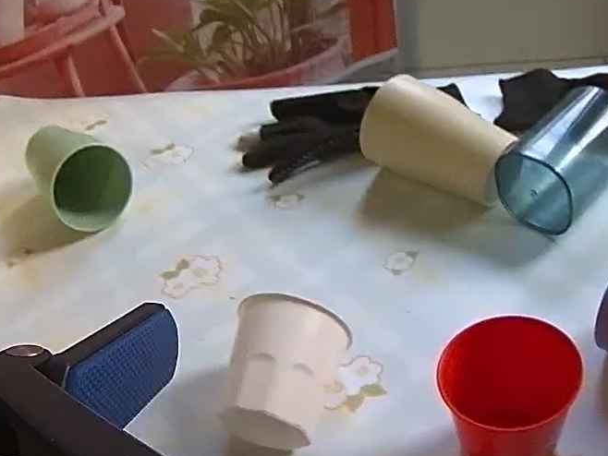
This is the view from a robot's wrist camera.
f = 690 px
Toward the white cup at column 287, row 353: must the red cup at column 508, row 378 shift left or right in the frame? left
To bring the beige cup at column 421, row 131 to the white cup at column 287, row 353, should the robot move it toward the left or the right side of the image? left
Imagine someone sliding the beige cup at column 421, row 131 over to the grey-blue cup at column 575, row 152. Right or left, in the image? right
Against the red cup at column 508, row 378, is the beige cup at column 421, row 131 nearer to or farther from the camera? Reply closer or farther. farther
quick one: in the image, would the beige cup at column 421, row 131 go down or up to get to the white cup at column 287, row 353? down
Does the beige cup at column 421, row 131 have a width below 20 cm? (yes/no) yes
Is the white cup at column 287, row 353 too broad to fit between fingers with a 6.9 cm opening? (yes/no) no
